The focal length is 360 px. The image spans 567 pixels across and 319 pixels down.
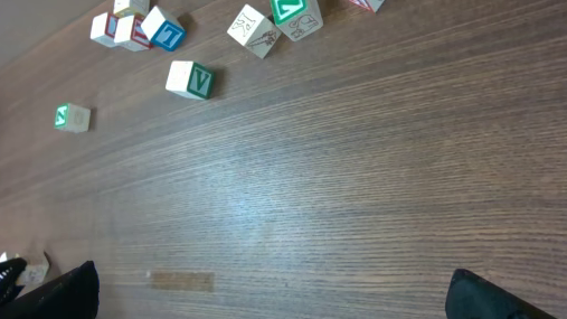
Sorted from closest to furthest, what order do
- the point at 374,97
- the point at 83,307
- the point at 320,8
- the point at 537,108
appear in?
the point at 83,307 → the point at 537,108 → the point at 374,97 → the point at 320,8

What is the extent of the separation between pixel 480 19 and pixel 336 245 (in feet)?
0.596

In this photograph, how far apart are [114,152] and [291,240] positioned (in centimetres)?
25.8

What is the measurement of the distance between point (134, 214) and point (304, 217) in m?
0.206

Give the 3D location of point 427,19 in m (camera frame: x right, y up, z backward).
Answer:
(0.102, 0.099, -0.258)

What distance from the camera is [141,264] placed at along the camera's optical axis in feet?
1.208

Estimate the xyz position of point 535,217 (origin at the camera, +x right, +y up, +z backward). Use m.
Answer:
(0.142, -0.033, -0.208)

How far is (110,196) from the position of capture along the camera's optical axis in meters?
0.414

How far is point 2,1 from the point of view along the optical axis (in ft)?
1.601

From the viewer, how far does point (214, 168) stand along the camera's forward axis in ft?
1.108

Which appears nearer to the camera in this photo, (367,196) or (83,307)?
(83,307)

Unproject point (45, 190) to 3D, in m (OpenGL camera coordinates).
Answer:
(-0.333, -0.044, -0.495)

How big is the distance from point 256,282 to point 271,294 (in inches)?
0.64

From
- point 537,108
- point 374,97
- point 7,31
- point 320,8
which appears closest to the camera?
point 537,108

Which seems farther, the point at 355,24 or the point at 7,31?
the point at 7,31

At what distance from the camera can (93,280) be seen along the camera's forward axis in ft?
0.301

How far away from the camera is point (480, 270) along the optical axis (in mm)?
217

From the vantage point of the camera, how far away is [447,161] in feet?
0.775

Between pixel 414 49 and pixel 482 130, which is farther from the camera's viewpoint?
pixel 414 49

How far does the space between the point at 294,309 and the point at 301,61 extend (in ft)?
0.653

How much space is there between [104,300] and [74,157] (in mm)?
194

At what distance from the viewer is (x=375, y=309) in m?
0.244

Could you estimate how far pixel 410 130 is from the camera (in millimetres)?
251
